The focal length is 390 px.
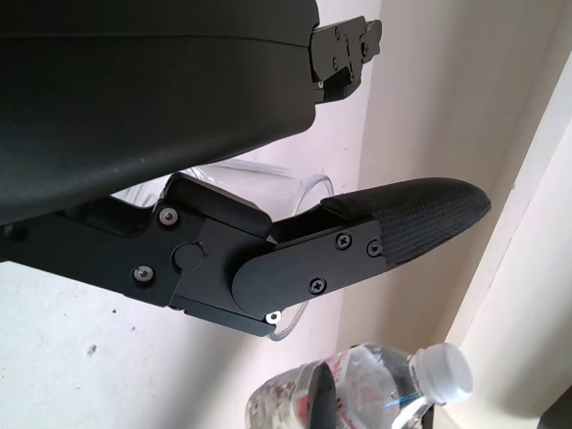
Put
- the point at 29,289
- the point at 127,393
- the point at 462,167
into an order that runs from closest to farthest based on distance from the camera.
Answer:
the point at 29,289 → the point at 127,393 → the point at 462,167

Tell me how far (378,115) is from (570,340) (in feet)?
1.589

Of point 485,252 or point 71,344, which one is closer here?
point 71,344

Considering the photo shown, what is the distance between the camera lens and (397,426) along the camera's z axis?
19.3cm

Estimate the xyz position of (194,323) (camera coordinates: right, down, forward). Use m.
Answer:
(-0.074, 0.088, 0.311)

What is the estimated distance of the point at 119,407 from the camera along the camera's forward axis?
25.3 cm

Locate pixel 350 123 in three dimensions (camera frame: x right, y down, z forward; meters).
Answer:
(0.091, -0.128, 0.543)

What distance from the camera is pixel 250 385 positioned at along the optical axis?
1.475ft

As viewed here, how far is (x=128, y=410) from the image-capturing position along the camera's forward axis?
263 mm

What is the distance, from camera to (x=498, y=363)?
2.327 feet

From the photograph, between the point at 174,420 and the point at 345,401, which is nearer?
the point at 345,401

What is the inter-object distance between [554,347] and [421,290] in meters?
0.227

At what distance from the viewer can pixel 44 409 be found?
20.0 cm

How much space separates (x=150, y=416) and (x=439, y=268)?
1.751 feet

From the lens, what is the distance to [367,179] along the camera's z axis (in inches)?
25.60

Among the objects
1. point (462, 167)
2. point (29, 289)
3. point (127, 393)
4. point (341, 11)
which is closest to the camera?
point (29, 289)

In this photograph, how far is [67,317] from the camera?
197 mm

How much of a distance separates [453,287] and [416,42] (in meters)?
0.403

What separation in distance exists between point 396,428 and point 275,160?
24.4 centimetres

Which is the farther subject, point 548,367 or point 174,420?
point 548,367

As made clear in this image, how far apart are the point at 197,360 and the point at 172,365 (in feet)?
0.117

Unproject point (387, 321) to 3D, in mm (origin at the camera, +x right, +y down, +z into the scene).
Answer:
(204, 216, 780)

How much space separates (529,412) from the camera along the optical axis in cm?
74.1
